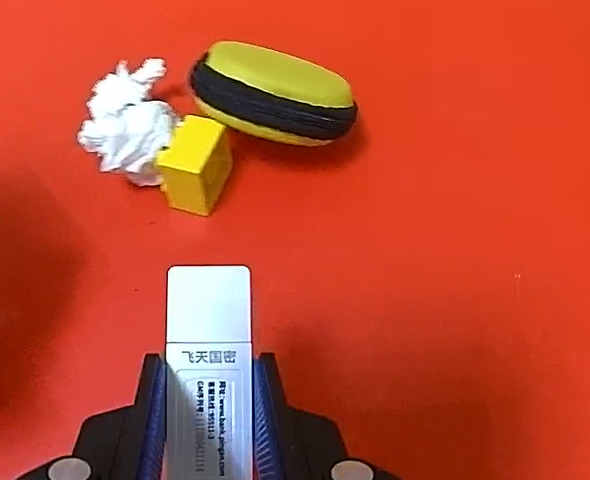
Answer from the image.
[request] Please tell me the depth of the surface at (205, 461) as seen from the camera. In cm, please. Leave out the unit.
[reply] 11.1
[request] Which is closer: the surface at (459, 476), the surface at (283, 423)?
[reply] surface at (283, 423)
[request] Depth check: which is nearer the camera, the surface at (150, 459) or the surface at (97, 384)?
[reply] surface at (150, 459)
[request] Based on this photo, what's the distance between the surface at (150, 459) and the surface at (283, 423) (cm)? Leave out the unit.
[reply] 2.6
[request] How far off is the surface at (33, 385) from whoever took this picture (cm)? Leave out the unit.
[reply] 19.7
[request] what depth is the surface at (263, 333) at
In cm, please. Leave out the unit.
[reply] 21.4
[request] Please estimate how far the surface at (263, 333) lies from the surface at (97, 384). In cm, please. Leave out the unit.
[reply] 7.0
